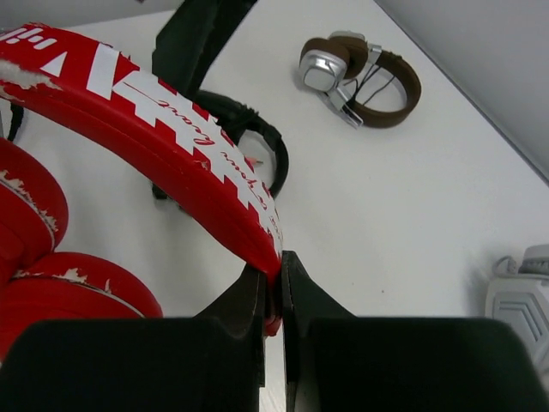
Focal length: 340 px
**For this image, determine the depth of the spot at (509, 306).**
0.345 meters.

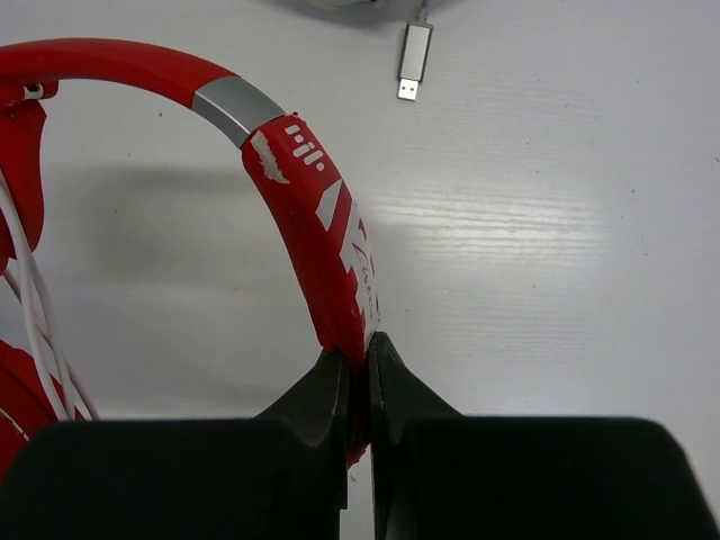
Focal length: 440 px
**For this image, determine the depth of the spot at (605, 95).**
0.290 meters.

